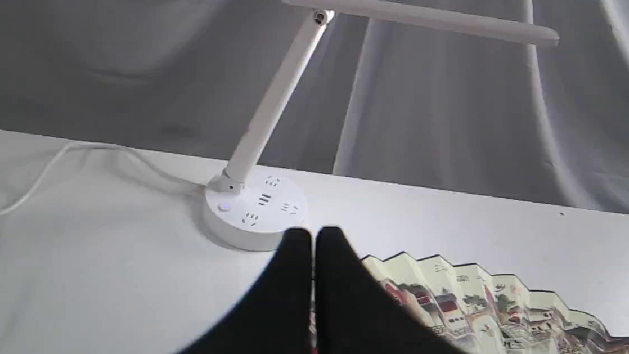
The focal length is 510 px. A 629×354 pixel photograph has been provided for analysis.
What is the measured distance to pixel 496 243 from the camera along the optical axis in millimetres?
808

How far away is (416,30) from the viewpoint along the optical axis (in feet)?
4.753

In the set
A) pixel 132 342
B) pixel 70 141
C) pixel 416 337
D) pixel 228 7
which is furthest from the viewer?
pixel 228 7

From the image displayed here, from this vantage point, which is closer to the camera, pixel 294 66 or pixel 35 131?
pixel 294 66

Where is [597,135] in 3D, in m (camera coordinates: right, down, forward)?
(0.947, -0.141, 1.720)

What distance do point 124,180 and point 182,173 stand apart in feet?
0.272

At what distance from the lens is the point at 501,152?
167.8 cm

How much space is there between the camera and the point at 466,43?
1.475 m

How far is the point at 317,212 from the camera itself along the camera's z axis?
2.539 feet

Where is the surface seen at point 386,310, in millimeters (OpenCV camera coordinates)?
(11, 21, 81)

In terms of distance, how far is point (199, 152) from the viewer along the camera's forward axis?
1.688m

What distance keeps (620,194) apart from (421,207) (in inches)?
54.81

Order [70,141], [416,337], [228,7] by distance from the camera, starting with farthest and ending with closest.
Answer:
1. [228,7]
2. [70,141]
3. [416,337]

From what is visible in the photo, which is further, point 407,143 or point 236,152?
point 407,143

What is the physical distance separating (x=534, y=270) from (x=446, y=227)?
0.138m

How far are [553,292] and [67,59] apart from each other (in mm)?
1410

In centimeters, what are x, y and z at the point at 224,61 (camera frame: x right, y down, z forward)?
(-27.3, -35.2, 151.7)

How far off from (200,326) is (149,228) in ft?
0.542

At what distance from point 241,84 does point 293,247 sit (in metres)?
1.500

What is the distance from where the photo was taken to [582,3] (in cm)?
146.5

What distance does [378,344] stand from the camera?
7.0cm

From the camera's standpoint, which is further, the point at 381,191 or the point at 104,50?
the point at 104,50

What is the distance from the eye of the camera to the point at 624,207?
1.915 meters
